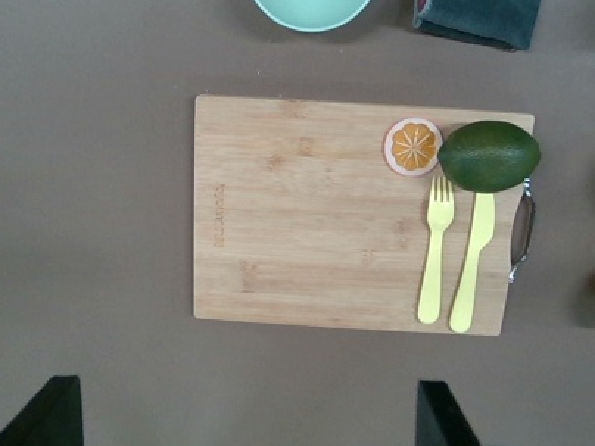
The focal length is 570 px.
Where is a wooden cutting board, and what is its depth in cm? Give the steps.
Location: (318, 206)
Opposite edges: (352, 327), (364, 105)
Span in the image = √((364 - 352)² + (327 - 105)²) = 222 px
Physical span ≈ 23.5 cm
Depth = focal length × physical span / span in the image = 570 × 23.5 / 222 = 60.3 cm
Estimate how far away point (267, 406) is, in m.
0.649
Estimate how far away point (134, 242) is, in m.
0.605
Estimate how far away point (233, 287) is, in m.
0.600
